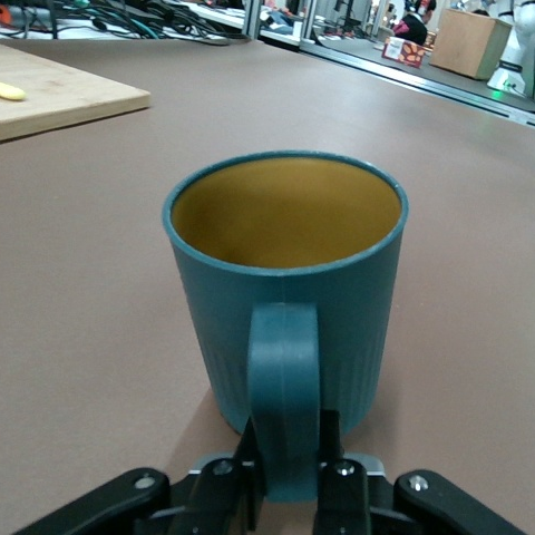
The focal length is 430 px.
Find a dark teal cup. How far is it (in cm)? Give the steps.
Position in the image: (287, 236)
Opposite edges: (268, 153), (348, 429)
Size in the image = √((348 − 268)² + (429 − 153)²) = 287 px
True size ≈ 11.8 cm
Depth = focal length × true size ÷ size in the image = 430 × 11.8 ÷ 287 = 17.7 cm
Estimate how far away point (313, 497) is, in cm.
13.9
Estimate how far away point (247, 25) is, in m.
1.349
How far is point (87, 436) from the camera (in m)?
0.160
